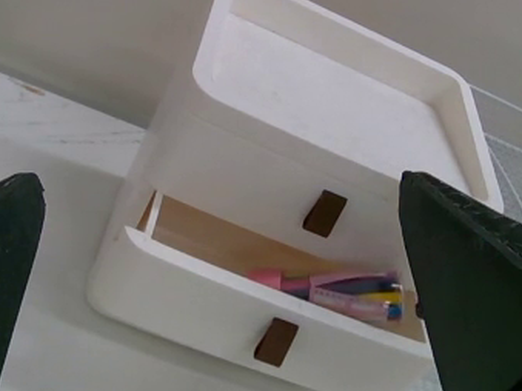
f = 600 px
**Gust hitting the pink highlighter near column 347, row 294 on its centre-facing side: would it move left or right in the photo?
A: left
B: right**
B

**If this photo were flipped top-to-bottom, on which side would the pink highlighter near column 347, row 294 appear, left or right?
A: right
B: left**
A

